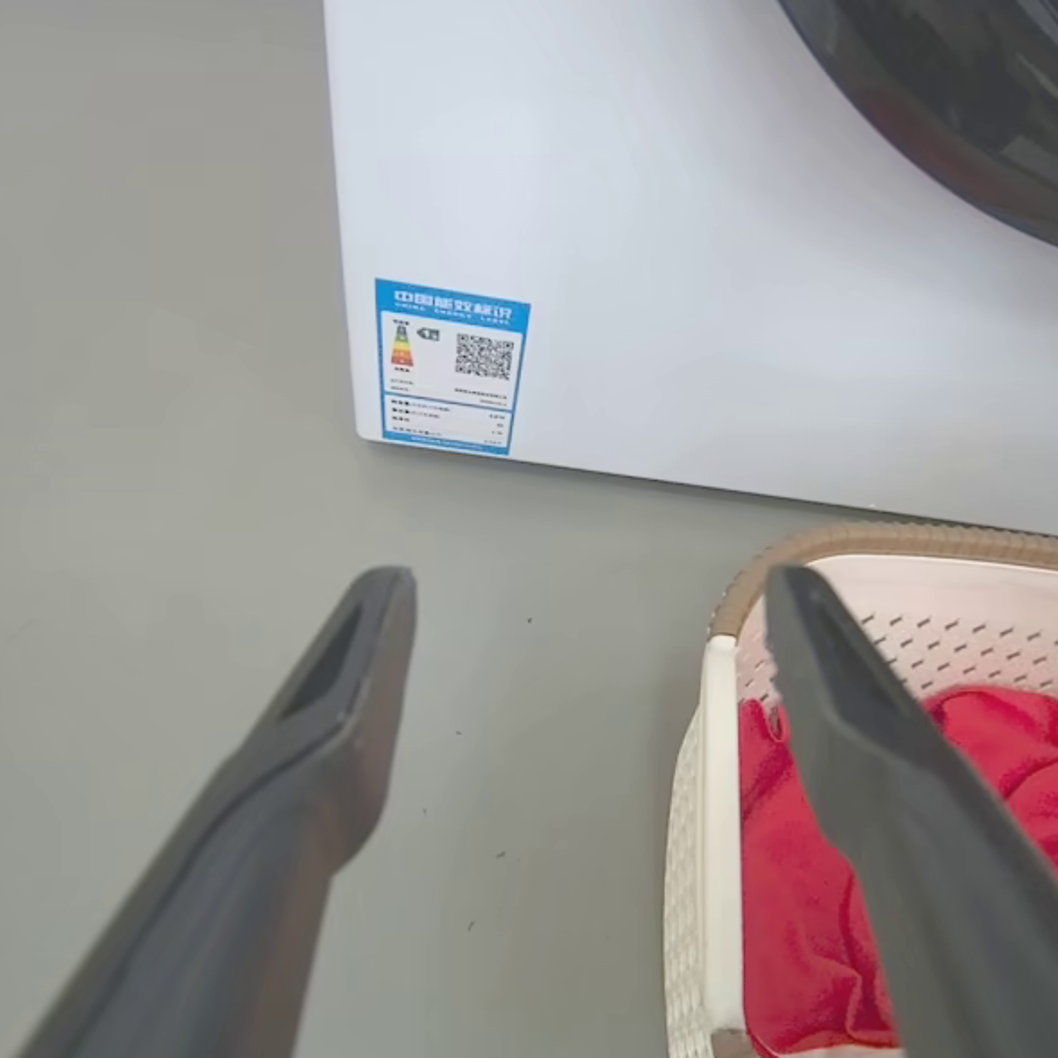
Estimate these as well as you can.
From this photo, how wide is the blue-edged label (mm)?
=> 64
